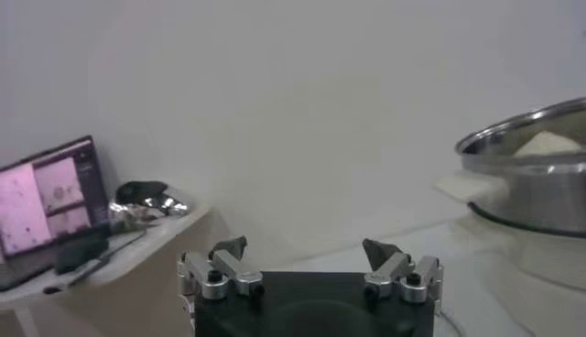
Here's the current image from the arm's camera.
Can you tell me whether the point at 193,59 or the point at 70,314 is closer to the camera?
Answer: point at 193,59
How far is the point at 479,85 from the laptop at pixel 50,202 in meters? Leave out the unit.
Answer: 1.057
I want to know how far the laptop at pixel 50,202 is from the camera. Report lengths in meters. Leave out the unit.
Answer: 0.767
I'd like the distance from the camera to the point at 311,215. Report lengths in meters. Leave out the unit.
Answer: 0.724
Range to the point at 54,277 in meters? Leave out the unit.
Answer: 0.478
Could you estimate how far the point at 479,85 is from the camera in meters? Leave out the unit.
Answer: 0.624
